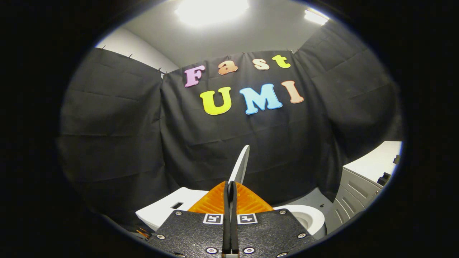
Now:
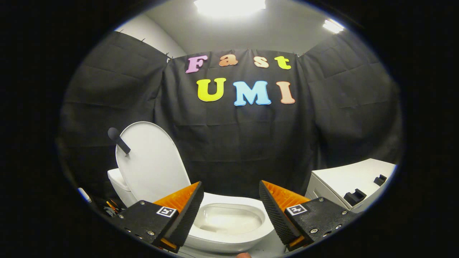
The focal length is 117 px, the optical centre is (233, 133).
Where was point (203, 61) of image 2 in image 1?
[201, 71]
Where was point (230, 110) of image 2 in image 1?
[243, 120]
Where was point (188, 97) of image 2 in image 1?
[194, 113]
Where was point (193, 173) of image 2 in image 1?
hidden
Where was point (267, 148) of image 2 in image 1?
[288, 152]
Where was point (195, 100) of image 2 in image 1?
[203, 115]
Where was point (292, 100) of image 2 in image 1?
[301, 98]
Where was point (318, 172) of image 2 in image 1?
[348, 166]
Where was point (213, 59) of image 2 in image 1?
[211, 68]
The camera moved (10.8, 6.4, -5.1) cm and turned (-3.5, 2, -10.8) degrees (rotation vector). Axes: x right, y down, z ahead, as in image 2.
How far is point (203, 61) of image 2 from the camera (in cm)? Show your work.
Same point in image 1: (201, 71)
Lens distortion: too large to triangulate
Depth ≈ 113.0 cm
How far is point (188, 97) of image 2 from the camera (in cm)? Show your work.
Same point in image 1: (194, 113)
Lens distortion: too large to triangulate
Depth ≈ 105.7 cm
